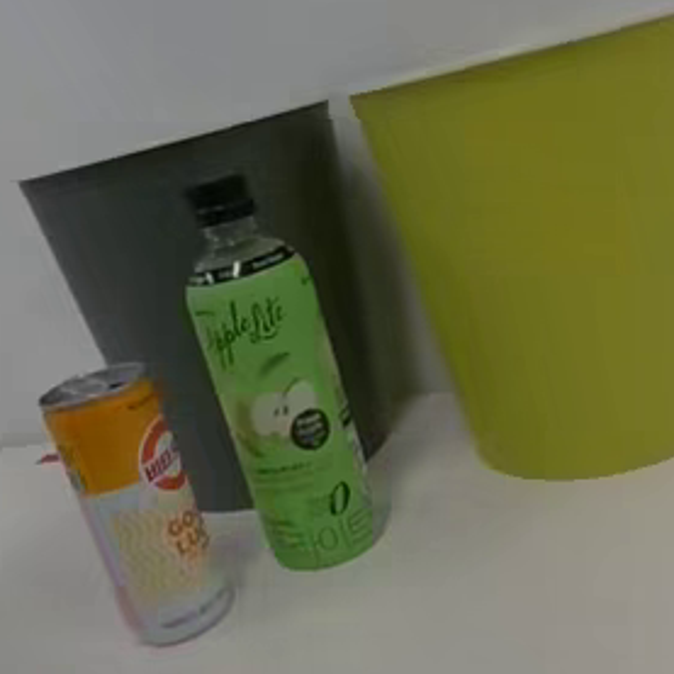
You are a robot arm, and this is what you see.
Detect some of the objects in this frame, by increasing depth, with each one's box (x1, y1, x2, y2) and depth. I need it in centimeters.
orange and white can: [39, 363, 231, 645]; 43.3 cm
green bottle: [185, 175, 377, 569]; 46.7 cm
dark gray bin: [22, 105, 389, 511]; 52.5 cm

